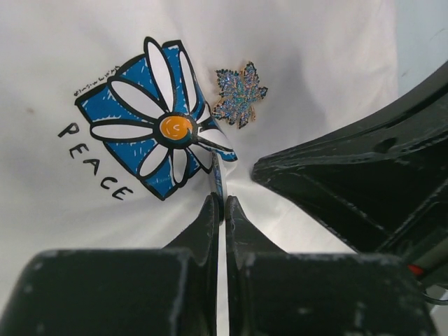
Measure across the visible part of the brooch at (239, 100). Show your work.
Physical size ~ 3.6 cm
Endpoints: (237, 126), (243, 67)
Size in the image = sqrt((243 - 237)**2 + (126 - 67)**2) = 59 px
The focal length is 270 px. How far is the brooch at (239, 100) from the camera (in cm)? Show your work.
Distance from the camera = focal length * physical size / size in the image = 270 * 3.6 / 59 = 16.5 cm
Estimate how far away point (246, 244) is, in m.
0.083
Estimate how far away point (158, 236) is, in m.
0.162
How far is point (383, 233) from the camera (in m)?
0.125
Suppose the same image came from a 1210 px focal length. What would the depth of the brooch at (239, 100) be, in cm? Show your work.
Distance from the camera = focal length * physical size / size in the image = 1210 * 3.6 / 59 = 73.8 cm
